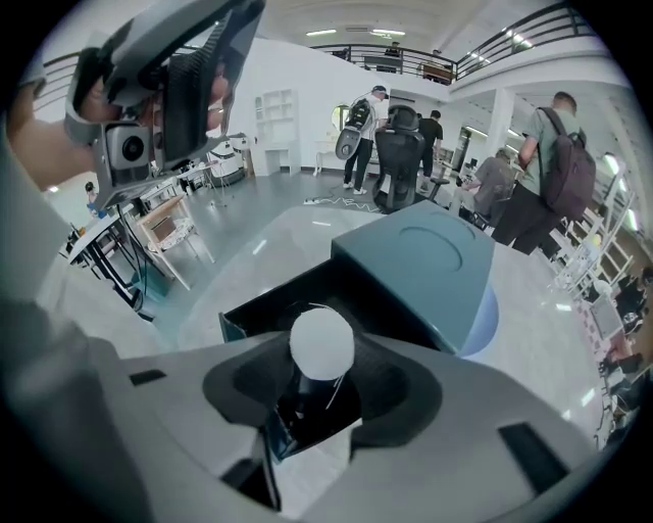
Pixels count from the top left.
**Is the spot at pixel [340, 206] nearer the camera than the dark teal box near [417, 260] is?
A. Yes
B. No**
B

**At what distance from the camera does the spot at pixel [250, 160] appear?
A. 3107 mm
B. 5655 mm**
A

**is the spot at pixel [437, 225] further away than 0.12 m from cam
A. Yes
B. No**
A

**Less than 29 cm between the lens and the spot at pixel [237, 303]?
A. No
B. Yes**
B

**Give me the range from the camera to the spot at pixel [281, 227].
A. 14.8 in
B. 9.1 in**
A

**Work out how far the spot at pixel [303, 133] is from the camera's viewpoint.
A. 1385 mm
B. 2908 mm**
B

